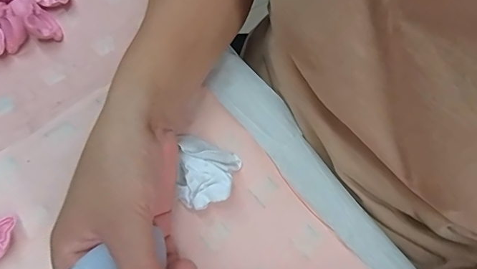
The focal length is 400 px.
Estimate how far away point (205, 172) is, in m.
0.282
